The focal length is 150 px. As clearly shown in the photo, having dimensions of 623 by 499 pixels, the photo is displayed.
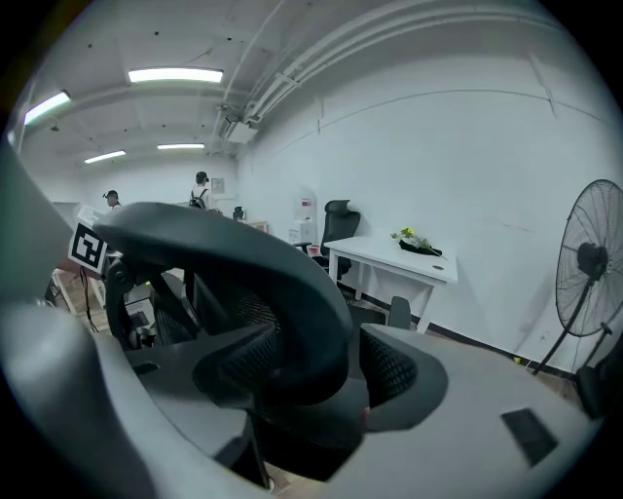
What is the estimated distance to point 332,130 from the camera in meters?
1.626

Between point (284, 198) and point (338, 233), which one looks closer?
point (338, 233)

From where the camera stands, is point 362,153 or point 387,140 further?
point 362,153

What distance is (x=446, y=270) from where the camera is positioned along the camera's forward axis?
0.695 m

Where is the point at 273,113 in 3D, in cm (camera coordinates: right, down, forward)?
(-88.3, -302.4, 255.4)

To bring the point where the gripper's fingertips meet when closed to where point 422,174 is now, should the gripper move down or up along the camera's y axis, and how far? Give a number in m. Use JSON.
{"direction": "up", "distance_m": 0.709}

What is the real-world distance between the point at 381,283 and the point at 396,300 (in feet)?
3.371

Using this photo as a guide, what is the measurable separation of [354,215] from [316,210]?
0.734 meters

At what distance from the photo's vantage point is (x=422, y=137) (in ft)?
3.104

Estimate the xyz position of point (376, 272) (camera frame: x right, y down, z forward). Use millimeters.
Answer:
(721, 262, 1596)

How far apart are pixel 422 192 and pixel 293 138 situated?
2234mm

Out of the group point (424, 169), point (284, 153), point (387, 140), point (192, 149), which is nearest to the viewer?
point (424, 169)

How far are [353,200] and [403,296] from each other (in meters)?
1.204

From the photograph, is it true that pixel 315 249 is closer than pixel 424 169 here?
No

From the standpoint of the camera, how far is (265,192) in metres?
3.266

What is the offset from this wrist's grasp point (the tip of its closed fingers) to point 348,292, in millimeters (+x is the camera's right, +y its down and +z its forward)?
(494, 533, 1813)

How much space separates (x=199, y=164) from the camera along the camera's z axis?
3879 millimetres

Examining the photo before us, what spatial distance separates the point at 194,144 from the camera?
9.186ft

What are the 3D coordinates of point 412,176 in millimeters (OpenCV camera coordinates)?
(905, -659, 1121)

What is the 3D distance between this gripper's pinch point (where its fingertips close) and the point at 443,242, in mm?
1464

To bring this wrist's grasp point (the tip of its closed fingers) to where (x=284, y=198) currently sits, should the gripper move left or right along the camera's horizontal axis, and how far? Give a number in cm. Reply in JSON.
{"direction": "left", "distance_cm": 52.2}

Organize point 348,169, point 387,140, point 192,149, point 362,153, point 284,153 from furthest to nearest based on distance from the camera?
point 192,149
point 284,153
point 348,169
point 362,153
point 387,140

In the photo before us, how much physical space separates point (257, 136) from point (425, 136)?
3.899m

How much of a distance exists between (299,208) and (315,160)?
0.745 m

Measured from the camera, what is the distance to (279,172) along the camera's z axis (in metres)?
2.670

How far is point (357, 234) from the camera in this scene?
1678mm

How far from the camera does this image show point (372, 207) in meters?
1.483
